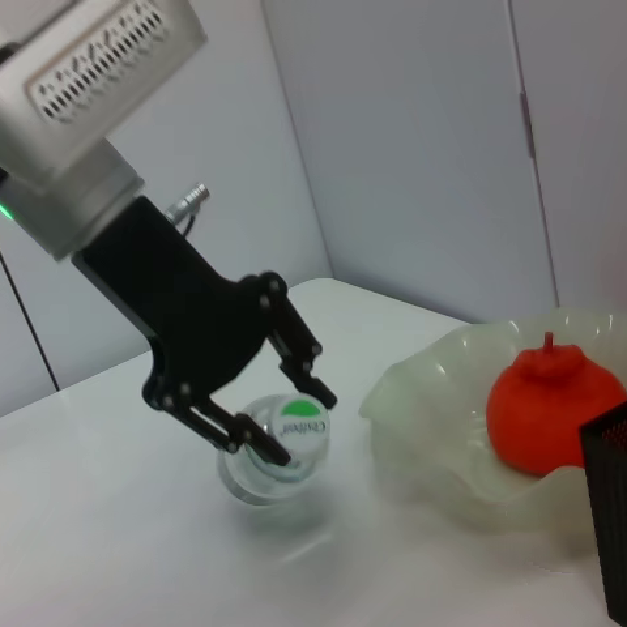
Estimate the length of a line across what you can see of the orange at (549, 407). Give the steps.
Real size: about 8.4 cm
Edge pixels: (510, 467), (584, 355)
Size in pixels = sqrt((584 - 510)^2 + (467 - 355)^2) = 134 px
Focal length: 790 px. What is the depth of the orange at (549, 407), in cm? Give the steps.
Depth = focal length * real size / size in pixels = 790 * 8.4 / 134 = 49.5 cm
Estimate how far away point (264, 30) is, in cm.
88.4
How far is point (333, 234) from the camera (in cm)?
93.9
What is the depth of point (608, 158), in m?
0.514
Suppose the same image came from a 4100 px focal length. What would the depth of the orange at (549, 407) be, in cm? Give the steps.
Depth = focal length * real size / size in pixels = 4100 * 8.4 / 134 = 257.0 cm
